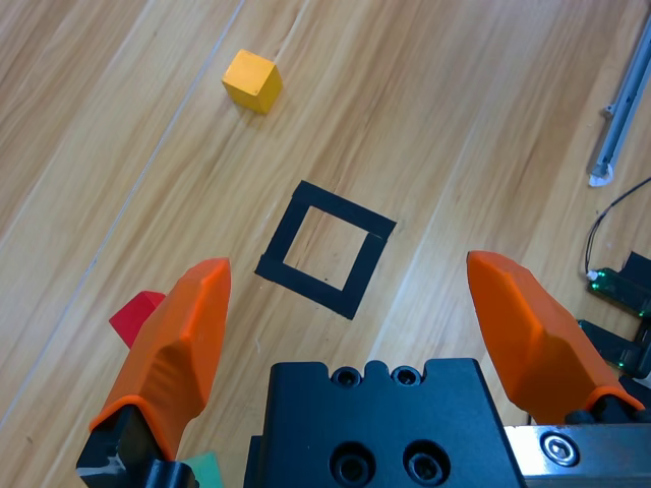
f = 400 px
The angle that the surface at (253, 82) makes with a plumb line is 87°.
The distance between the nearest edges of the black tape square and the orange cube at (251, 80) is 8.0 centimetres.
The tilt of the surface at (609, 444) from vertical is 45°.
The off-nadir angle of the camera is 12°.
